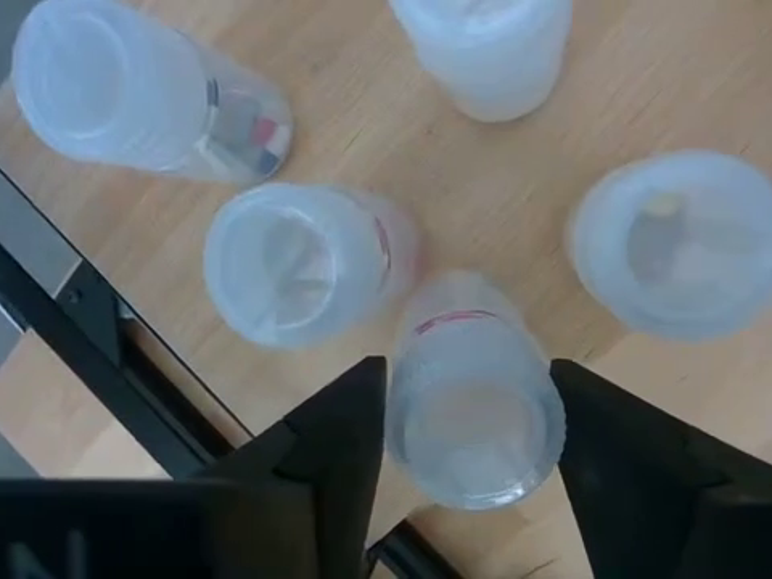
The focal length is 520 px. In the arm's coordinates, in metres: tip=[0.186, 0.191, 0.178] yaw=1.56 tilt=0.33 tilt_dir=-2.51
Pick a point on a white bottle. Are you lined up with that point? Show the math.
White bottle: at (137, 102)
Spot straight below the gripper: (470, 385)
Error right in the image: about -0.065 m
Error up in the image: about 0.058 m
Image right, in the arm's axes = (cos(yaw), sin(yaw)) = (cos(1.56), sin(1.56)) = (0.011, 1.000)
Image up, in the arm's axes = (-sin(yaw), cos(yaw)) = (-1.000, 0.011)
Move = error right * image right + error up * image up = -0.065 * (0.011, 1.000) + 0.058 * (-1.000, 0.011) = (-0.059, -0.064) m
New position = tip + move = (0.186, 0.191) + (-0.059, -0.064) = (0.127, 0.127) m
Length of the move = sqrt((-0.059)^2 + (-0.064)^2) = 0.087 m
Lined up (within 0.02 m)? 0.087 >= 0.02, so no
